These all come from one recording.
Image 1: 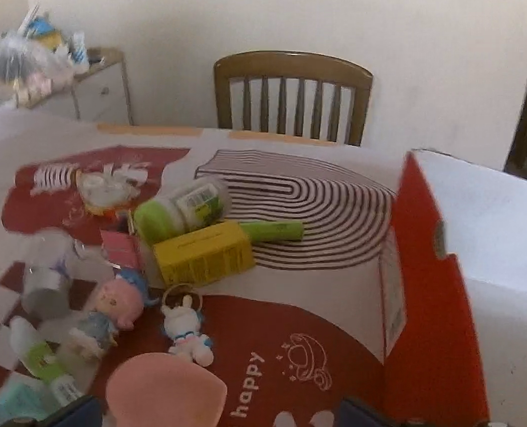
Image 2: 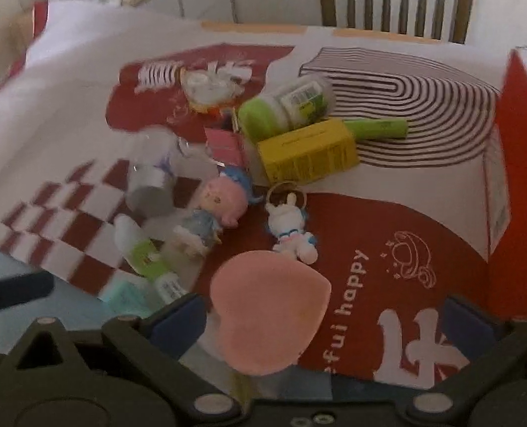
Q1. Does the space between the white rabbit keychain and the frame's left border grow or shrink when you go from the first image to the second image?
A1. Grow

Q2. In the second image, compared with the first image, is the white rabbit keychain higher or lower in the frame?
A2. Higher

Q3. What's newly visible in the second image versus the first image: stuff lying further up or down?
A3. Down

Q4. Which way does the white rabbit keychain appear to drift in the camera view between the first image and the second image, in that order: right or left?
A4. Right

